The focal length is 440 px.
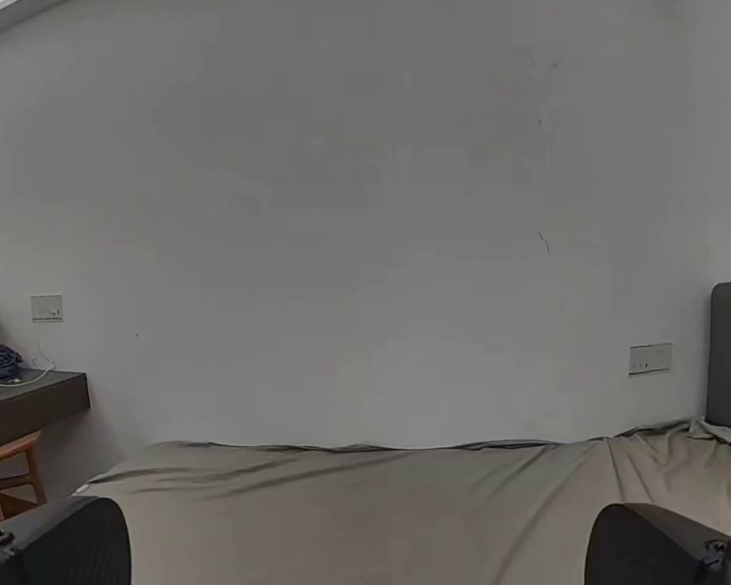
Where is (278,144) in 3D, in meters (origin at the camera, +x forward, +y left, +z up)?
(1.356, 0.278, 0.476)

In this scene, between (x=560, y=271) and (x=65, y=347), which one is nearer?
(x=560, y=271)

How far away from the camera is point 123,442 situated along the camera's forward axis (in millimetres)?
1425

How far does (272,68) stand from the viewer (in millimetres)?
1349

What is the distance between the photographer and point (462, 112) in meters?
1.31

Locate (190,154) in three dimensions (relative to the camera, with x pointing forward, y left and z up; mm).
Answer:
(1378, 590, 468)

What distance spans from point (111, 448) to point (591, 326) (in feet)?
5.75

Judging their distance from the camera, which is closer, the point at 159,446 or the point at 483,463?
the point at 483,463

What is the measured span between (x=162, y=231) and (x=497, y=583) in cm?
138.4

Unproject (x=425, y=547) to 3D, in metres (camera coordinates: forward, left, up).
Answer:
(0.801, -0.122, -0.516)

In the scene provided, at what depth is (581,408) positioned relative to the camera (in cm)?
131.6

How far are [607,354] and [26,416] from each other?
1.87 m

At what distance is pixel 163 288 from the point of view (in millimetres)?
1397

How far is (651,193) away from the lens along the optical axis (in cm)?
127.1

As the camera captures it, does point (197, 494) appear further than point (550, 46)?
No

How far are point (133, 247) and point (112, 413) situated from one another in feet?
2.02

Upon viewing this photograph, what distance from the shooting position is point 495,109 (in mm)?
1303

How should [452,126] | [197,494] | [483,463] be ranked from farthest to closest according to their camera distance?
[452,126]
[483,463]
[197,494]

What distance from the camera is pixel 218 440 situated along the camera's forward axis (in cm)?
140.0

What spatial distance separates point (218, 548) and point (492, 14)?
1729 mm

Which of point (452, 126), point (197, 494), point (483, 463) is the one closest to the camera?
point (197, 494)

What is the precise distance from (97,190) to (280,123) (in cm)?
72.8

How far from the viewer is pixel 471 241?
1.32 metres
